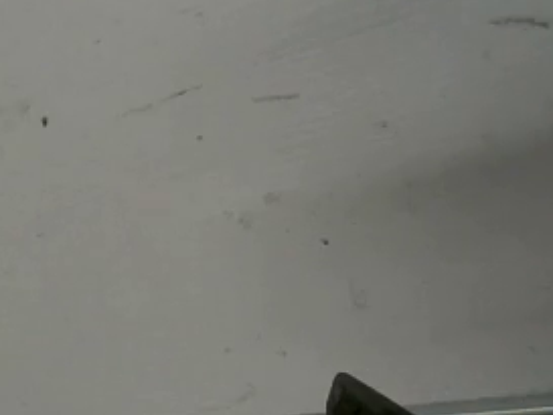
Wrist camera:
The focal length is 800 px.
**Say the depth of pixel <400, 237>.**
Roughly 0.302 m.

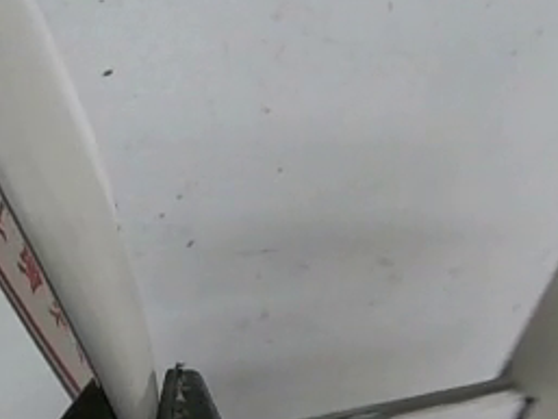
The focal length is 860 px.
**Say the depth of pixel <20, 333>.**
Roughly 0.443 m.

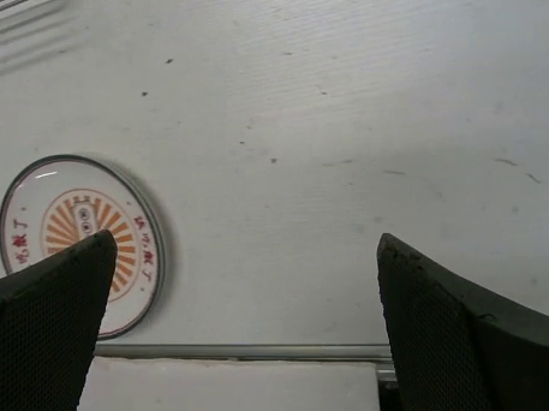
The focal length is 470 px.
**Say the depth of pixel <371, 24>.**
Roughly 0.348 m.

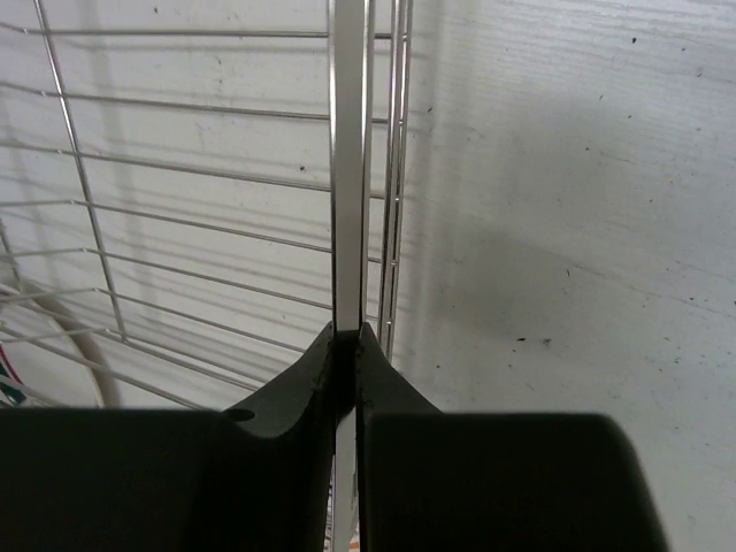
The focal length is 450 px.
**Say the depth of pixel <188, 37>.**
Roughly 0.221 m.

